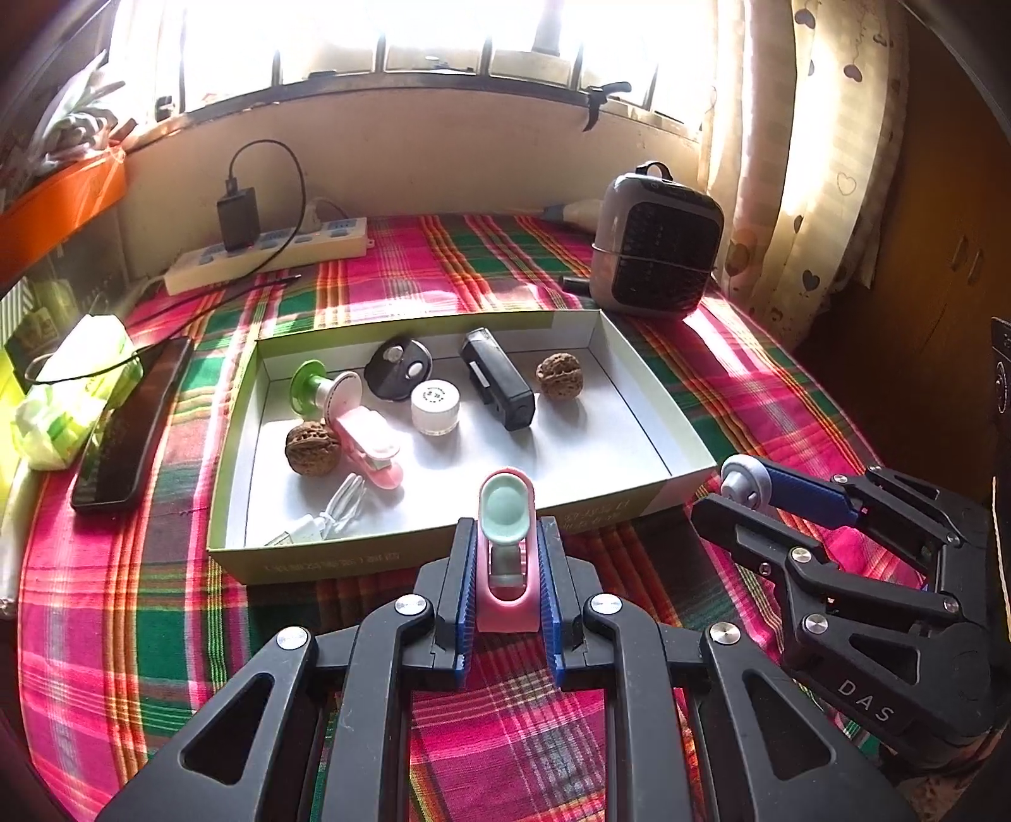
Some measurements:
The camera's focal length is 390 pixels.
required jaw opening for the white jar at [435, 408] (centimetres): 2.6
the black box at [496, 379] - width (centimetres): 2.6
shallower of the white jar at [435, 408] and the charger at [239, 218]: white jar
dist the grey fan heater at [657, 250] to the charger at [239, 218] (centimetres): 42.1
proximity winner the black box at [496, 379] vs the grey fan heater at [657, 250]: black box
